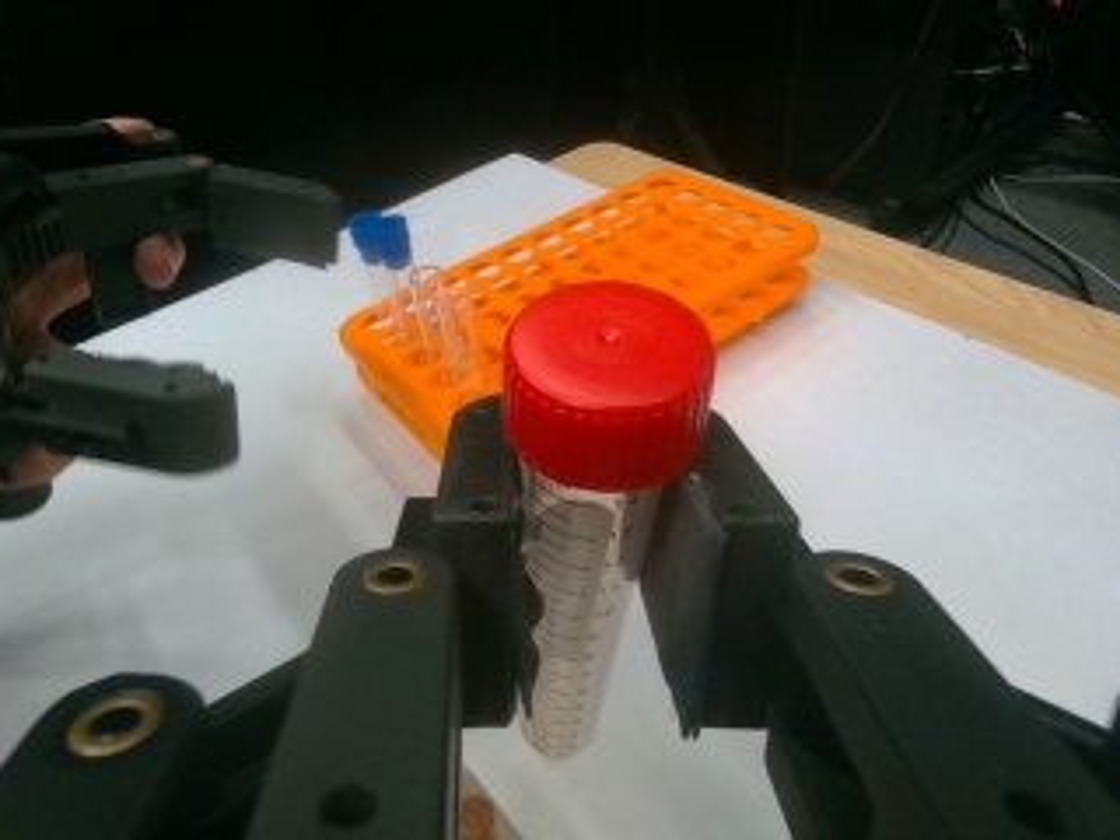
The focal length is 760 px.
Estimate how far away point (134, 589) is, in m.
0.349
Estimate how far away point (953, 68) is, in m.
1.387
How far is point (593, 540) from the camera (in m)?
0.085
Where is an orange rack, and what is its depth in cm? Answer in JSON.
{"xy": [680, 236], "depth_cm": 42.1}
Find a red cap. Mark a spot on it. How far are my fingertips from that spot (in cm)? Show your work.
Where the fingertips would meet: pixel (566, 463), depth ≈ 11.2 cm
Red cap: pixel (607, 358), depth ≈ 7.7 cm
Ahead = object depth - fingertip depth = 7.7 - 11.2 = -3.5 cm
Right of the fingertips ≈ 0.1 cm
Down from the fingertips ≈ -1.3 cm
Total distance = √(ahead² + right² + down²) = √((-3.5)² + 0.1² + (-1.3)²) = 3.7 cm
